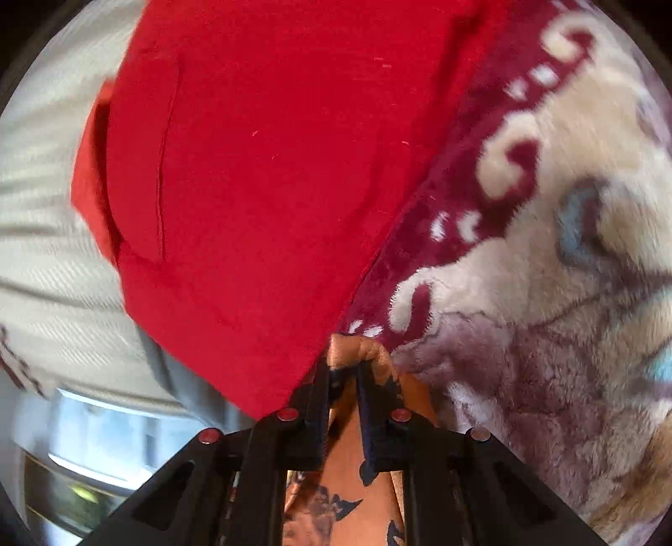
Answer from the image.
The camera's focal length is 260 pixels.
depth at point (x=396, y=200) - 20.8 centimetres
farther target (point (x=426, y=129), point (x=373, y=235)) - point (x=373, y=235)
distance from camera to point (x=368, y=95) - 16.5 centimetres
